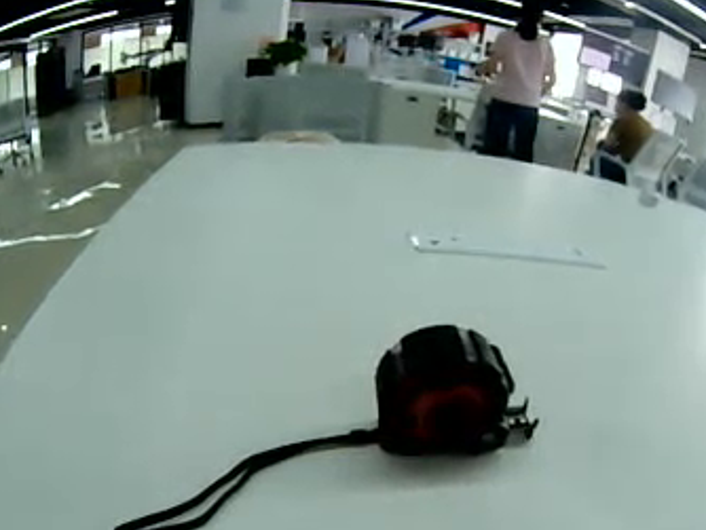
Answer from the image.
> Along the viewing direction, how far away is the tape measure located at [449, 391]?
It's about 0.252 m away.
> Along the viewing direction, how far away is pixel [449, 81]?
It's about 4.669 m away.
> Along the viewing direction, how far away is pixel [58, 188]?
It's about 3.366 m away.
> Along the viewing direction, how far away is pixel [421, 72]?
It's about 4.882 m away.
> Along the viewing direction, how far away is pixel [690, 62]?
It's about 5.294 m away.
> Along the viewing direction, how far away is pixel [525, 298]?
It's about 0.481 m away.
